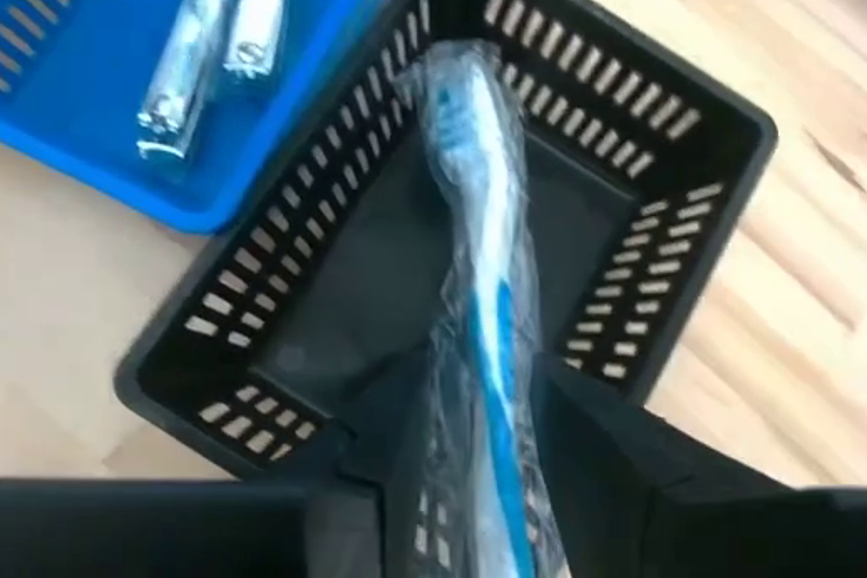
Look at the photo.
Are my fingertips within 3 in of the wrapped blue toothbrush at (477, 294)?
Yes.

